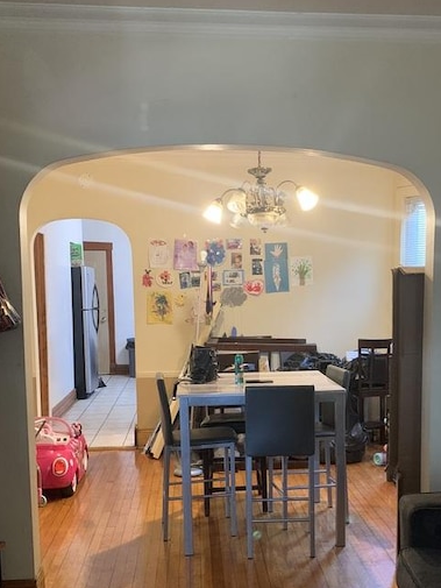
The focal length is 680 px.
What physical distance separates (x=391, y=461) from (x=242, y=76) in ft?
10.3

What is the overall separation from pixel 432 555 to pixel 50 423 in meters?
3.63

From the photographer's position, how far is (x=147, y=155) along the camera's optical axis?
21.2 ft

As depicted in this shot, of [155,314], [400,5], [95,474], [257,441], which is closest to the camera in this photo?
[400,5]

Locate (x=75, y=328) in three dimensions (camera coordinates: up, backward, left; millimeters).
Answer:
(-498, -9517, 1993)

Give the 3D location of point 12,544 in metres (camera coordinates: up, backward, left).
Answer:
(-1.16, -3.14, 0.97)

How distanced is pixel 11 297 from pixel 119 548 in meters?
1.69

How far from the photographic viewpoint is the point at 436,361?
3228 millimetres

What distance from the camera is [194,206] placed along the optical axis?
6.57m

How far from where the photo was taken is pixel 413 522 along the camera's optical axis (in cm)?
265

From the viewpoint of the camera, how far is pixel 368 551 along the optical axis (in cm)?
370

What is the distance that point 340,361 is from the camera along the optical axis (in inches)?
246

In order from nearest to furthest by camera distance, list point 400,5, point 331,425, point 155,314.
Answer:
point 400,5 < point 331,425 < point 155,314

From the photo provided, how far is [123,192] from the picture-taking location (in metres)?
6.50

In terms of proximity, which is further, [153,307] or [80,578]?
[153,307]

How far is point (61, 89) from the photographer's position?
3176 mm

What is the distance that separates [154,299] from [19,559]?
3.61 metres

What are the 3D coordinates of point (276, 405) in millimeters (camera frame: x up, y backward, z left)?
(-618, -3682, -309)

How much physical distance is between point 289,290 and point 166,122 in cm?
369

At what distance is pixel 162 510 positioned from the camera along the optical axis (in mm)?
4550

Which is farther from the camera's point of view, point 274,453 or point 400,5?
point 274,453

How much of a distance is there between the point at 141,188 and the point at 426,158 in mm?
3745

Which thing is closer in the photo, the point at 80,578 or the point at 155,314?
the point at 80,578
